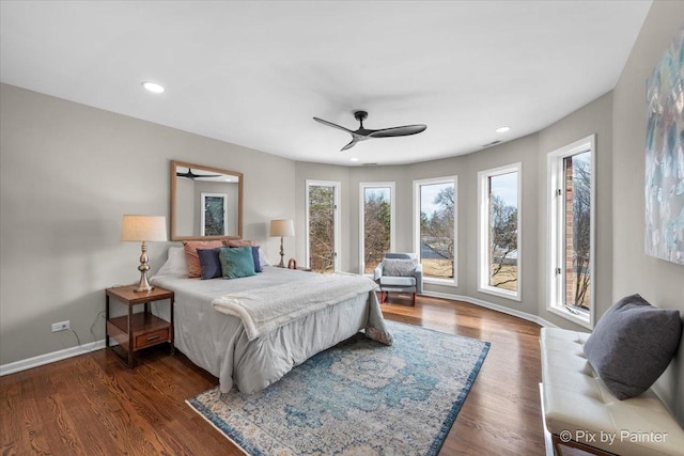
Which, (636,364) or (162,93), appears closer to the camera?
(636,364)

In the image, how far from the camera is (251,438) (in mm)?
1719

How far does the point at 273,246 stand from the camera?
193 inches

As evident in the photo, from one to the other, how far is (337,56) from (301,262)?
12.7ft

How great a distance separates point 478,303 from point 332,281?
121 inches

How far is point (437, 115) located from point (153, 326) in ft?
12.1

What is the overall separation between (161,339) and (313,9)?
9.95 feet

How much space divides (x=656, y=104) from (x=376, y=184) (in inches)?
172

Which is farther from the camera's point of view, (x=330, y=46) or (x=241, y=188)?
(x=241, y=188)

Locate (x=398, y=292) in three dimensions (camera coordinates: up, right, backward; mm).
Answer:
(-1078, 944, -4734)

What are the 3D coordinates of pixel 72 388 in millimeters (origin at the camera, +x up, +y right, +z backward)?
(-1280, -2155, -2248)

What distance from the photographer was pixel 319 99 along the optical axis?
2.76 meters

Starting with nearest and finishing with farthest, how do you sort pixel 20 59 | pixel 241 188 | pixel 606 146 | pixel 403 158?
pixel 20 59, pixel 606 146, pixel 241 188, pixel 403 158

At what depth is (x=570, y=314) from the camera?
320 cm

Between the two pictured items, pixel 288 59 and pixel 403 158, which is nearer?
pixel 288 59

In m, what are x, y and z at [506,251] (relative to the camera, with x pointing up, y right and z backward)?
(-0.37, 2.59, -4.45)

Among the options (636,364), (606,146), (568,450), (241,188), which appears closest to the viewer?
(636,364)

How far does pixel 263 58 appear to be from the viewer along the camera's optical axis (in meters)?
2.09

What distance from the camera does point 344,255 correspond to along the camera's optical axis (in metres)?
5.81

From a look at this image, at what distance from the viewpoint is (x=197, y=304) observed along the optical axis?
250cm

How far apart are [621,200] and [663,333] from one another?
5.00ft

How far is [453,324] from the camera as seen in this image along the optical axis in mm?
3781

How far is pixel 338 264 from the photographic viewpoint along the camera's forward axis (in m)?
5.72
